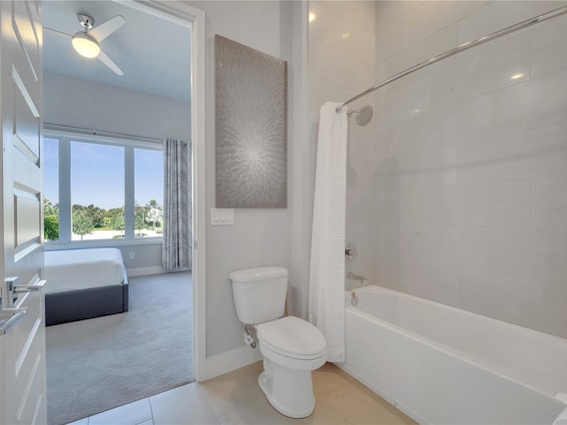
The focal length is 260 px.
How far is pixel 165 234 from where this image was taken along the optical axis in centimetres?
448

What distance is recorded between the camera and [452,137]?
1.82 meters

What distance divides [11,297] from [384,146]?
7.82 ft

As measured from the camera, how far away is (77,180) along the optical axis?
13.1ft

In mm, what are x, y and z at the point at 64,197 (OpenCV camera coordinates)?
(-3276, -232, 3881)

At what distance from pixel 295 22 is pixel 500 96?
1536mm

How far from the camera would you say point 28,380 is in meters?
0.80

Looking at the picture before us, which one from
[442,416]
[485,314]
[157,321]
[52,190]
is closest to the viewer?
[442,416]

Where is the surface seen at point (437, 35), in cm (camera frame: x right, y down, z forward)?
(116, -133, 189)

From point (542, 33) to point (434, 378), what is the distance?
199 centimetres

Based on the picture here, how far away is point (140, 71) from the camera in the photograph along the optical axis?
3.57m

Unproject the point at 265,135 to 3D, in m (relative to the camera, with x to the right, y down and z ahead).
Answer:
(-0.14, -0.58, 1.92)

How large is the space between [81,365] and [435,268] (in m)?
2.68

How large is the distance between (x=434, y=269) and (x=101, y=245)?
182 inches

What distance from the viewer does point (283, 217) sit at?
204 cm

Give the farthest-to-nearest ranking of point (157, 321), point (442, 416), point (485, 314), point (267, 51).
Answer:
point (157, 321) → point (267, 51) → point (485, 314) → point (442, 416)

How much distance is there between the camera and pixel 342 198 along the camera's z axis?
6.00ft

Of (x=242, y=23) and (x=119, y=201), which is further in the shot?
(x=119, y=201)

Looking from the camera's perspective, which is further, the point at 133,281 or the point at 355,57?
the point at 133,281

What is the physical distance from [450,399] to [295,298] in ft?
3.60

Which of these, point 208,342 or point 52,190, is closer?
point 208,342

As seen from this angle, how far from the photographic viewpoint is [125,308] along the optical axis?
9.19 feet

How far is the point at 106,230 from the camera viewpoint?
425 cm
